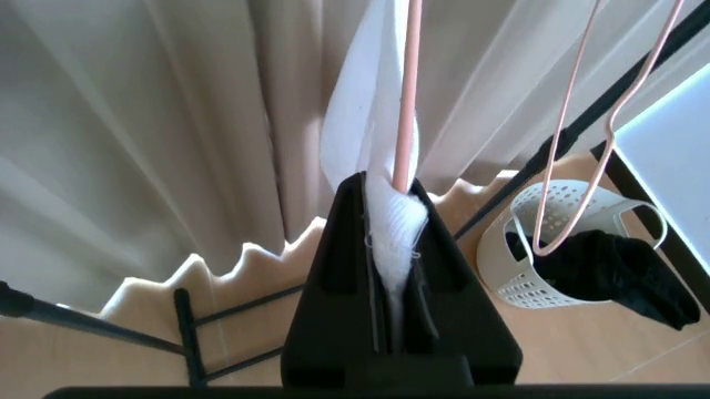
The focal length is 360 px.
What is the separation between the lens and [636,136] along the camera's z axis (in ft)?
4.713

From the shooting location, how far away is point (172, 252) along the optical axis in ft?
3.446

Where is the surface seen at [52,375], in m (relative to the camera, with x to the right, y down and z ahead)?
(-0.861, 0.505, 1.033)

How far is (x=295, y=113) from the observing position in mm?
643

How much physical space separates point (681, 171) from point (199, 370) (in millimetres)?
1801

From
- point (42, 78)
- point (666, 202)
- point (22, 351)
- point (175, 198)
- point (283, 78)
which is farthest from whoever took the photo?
point (666, 202)

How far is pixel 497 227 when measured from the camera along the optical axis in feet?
3.736

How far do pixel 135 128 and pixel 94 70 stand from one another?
120 millimetres

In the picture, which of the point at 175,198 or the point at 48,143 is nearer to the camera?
the point at 48,143

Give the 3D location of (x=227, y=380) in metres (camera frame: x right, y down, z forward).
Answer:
(-0.365, 0.535, 1.059)

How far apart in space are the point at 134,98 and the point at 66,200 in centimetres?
27.5

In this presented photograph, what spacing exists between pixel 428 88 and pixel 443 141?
0.796 ft

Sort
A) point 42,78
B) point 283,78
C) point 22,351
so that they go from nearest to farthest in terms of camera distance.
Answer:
point 42,78 → point 283,78 → point 22,351

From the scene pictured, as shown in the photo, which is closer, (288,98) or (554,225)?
(288,98)

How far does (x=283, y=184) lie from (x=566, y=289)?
0.876 meters

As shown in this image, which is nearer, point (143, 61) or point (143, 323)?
point (143, 61)

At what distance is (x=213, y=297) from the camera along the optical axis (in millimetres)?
1162

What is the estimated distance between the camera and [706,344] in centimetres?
125.4

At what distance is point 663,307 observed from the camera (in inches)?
35.01

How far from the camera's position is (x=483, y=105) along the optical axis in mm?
791

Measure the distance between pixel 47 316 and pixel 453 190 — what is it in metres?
1.224

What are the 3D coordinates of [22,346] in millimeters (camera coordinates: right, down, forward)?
(-969, 432, 1059)

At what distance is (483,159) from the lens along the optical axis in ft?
3.599
